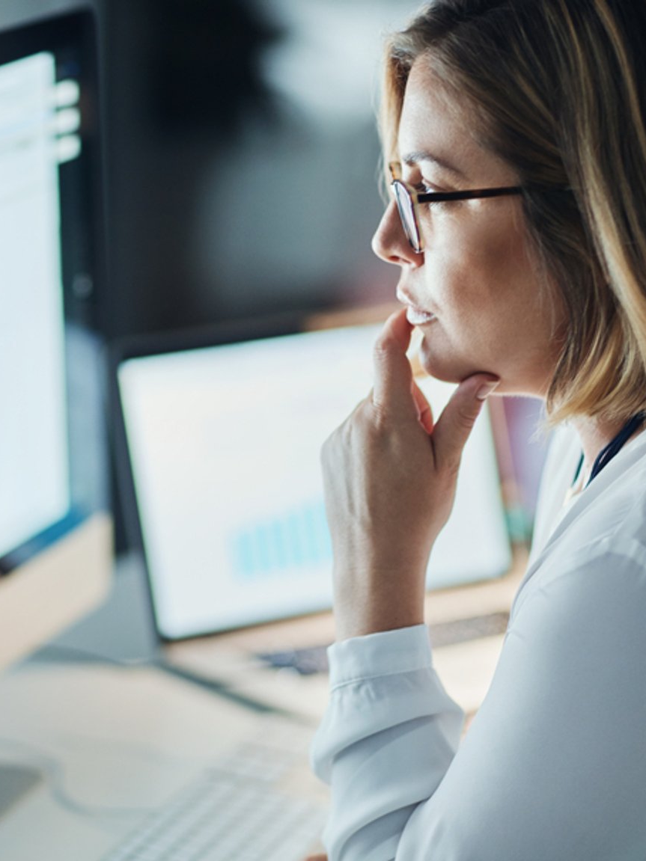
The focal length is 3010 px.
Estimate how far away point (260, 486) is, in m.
1.907
